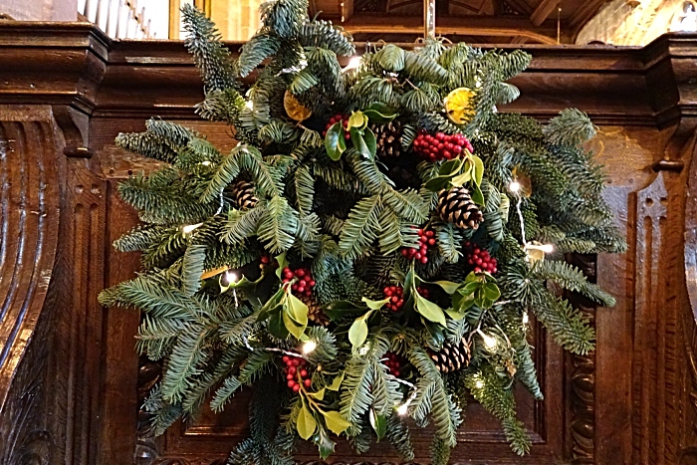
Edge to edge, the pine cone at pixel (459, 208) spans 5 cm.
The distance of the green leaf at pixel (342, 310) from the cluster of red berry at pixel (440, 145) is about 25 cm.
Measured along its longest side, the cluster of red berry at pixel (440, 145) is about 8 cm.
